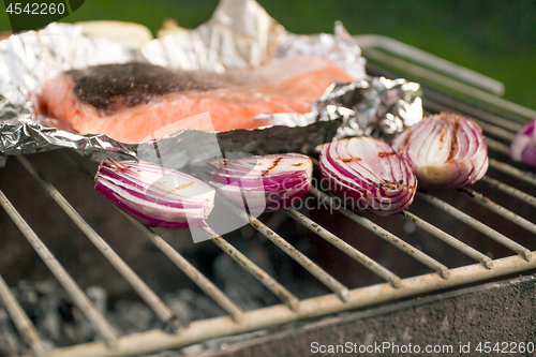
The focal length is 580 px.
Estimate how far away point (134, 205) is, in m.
0.283
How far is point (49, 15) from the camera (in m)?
0.431
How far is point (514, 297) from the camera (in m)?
0.276
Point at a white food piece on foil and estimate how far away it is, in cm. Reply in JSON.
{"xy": [119, 32], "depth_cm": 50.1}
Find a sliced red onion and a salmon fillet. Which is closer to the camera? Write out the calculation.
Sliced red onion: pixel (155, 193), depth ≈ 28.5 cm
Salmon fillet: pixel (182, 97), depth ≈ 34.7 cm
Depths: 28.5 < 34.7
Closer to the camera: sliced red onion
